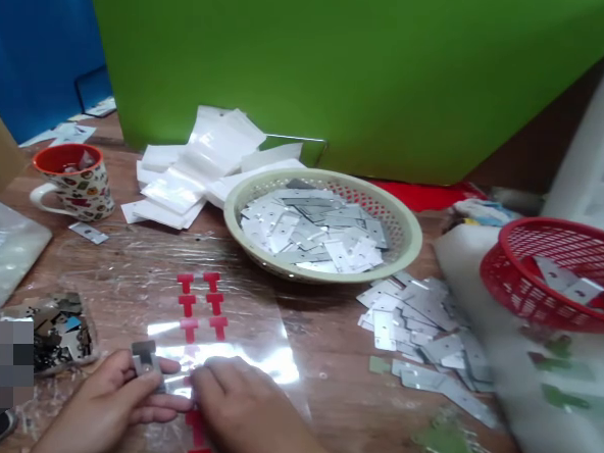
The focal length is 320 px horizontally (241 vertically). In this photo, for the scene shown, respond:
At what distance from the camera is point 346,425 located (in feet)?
1.02

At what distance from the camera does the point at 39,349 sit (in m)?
0.24

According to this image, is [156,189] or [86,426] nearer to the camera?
[86,426]

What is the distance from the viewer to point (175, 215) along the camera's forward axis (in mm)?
434

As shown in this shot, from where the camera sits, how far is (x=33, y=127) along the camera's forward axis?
51.5cm

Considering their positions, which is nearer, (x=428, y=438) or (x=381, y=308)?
(x=428, y=438)

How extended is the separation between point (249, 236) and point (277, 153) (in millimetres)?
229

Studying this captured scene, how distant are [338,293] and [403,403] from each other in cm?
16.1

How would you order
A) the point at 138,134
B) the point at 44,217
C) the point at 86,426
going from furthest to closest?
the point at 138,134 > the point at 44,217 > the point at 86,426

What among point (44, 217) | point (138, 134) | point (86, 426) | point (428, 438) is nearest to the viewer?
point (86, 426)

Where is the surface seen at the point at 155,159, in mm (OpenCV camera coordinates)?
(-231, -145, 486)

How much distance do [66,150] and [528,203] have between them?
0.72 meters

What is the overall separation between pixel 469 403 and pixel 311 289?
0.21 meters

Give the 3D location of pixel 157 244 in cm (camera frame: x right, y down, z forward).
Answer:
(-19.7, 3.1, 41.0)

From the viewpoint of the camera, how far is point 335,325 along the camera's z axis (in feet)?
1.29

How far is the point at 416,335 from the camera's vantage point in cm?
40.5

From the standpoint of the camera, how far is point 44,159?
33.8 centimetres

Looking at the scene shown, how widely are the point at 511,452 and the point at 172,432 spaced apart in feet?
1.05

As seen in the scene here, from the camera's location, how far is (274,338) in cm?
35.3

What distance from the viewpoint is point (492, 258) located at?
1.362ft

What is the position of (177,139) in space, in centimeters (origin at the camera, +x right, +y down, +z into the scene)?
(-21.7, -20.5, 54.8)

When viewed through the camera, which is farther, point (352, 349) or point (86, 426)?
point (352, 349)

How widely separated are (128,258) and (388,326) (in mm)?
340
